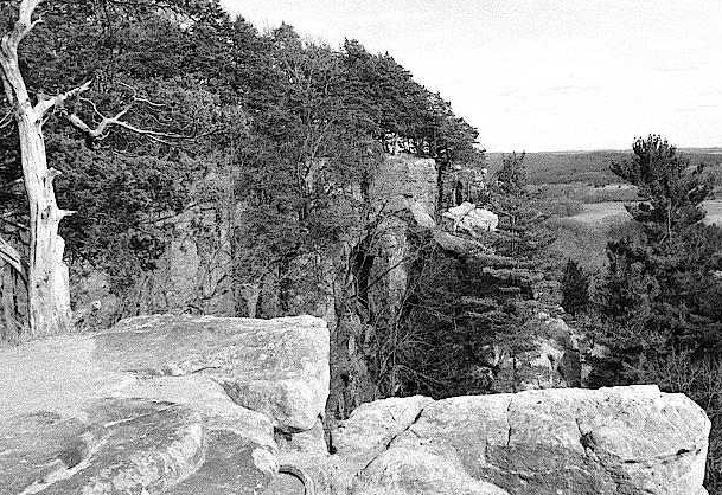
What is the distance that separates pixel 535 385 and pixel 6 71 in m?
19.5

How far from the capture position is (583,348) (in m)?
21.8

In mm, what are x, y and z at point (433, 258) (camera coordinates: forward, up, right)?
(23651, -357, 3310)

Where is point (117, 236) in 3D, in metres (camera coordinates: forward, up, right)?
(13.42, 0.43, -4.95)

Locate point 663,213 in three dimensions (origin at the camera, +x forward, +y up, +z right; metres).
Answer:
(18.59, 1.19, 11.28)

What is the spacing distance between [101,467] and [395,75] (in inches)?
983

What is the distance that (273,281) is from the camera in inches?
747

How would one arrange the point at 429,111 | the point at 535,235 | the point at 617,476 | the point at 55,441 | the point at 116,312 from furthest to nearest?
the point at 429,111 → the point at 535,235 → the point at 116,312 → the point at 617,476 → the point at 55,441

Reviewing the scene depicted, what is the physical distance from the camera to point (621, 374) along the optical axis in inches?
690

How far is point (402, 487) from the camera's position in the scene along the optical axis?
23.9 feet

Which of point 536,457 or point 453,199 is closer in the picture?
point 536,457

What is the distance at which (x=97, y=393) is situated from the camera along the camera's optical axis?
659 cm

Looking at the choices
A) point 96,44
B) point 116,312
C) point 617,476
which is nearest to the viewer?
point 617,476

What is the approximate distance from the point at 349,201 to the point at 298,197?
251 cm

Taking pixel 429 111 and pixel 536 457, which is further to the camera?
pixel 429 111

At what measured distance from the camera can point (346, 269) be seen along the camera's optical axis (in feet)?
71.3

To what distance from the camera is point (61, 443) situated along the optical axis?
17.2 ft

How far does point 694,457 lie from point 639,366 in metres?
10.4

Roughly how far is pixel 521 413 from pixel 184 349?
15.4ft

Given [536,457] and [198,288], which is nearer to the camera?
[536,457]

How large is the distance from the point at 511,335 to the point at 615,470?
1357cm

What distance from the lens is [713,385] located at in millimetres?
16334

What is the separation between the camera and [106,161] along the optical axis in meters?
11.5
